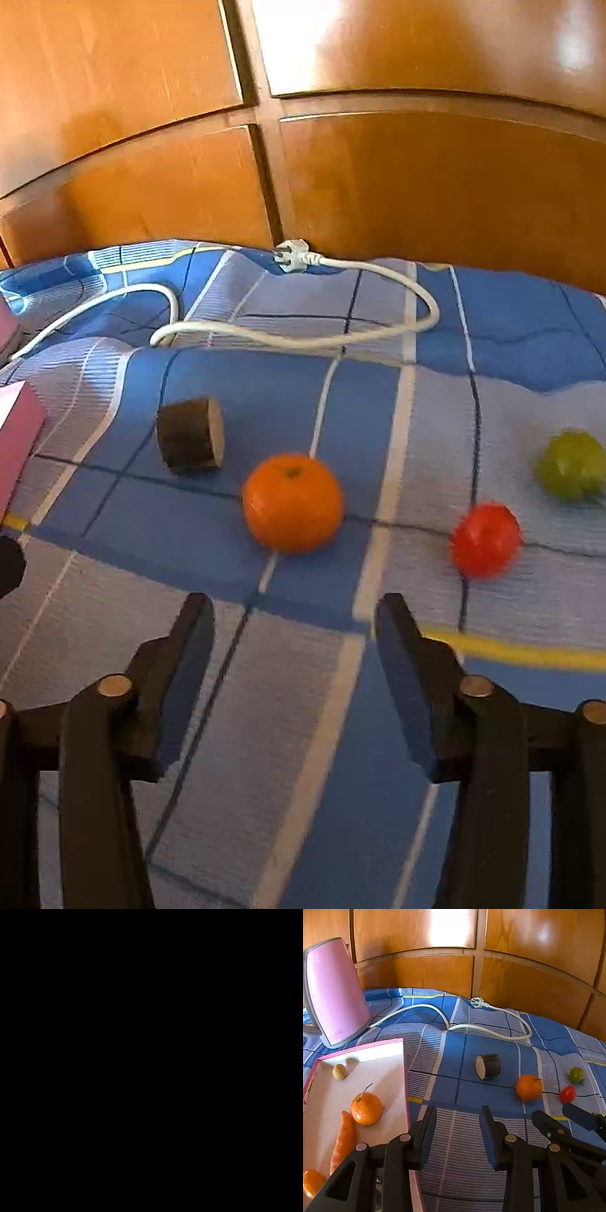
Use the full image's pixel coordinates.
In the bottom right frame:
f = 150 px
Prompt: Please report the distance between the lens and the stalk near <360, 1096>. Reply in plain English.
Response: The distance from the camera to the stalk near <360, 1096> is 13.7 centimetres.

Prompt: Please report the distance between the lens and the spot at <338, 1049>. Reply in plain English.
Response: The distance from the camera to the spot at <338, 1049> is 25.0 centimetres.

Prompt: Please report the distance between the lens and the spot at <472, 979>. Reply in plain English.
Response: The distance from the camera to the spot at <472, 979> is 35.6 centimetres.

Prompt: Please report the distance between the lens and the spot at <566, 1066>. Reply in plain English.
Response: The distance from the camera to the spot at <566, 1066> is 23.5 centimetres.

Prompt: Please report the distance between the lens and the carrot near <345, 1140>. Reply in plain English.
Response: The distance from the camera to the carrot near <345, 1140> is 10.9 centimetres.

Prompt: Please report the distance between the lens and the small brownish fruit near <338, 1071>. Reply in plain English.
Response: The distance from the camera to the small brownish fruit near <338, 1071> is 18.0 centimetres.

